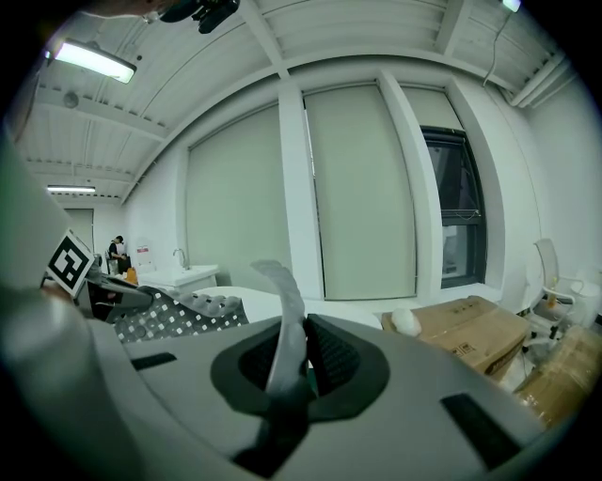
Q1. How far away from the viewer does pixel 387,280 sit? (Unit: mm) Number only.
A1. 1060

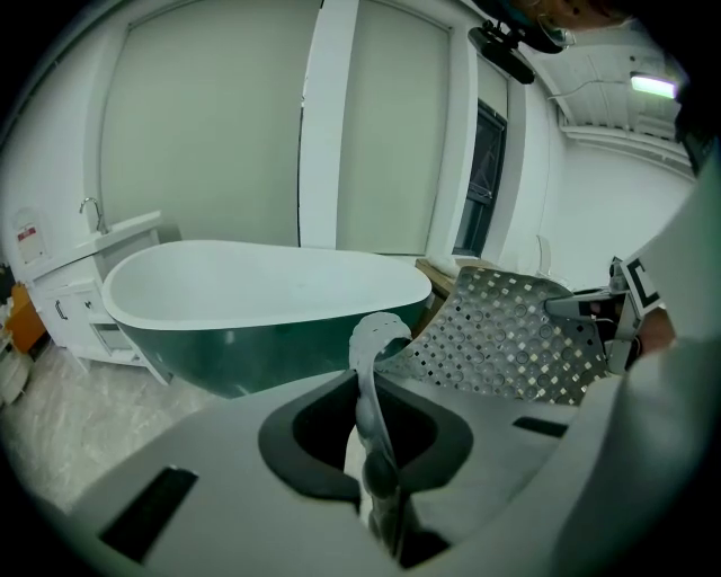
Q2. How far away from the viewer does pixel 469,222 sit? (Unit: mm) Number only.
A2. 1604

